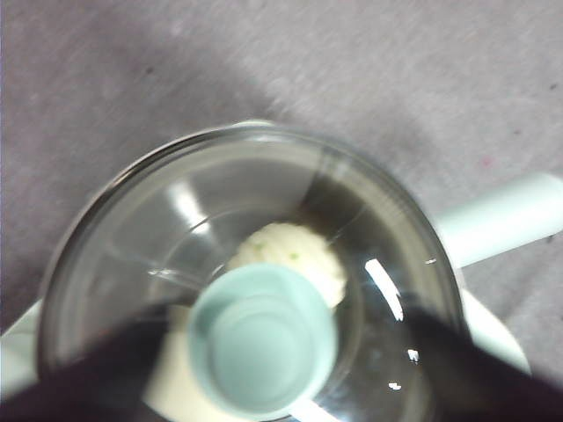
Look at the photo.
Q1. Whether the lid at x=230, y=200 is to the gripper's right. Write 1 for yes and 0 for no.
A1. 0

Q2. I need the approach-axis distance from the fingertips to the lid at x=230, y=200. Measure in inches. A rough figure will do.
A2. 2 in

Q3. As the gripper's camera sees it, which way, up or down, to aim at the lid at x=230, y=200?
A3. Up

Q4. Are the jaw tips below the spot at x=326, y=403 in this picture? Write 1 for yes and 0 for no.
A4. 0

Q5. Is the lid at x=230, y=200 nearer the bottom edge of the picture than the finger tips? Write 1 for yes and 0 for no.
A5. 0

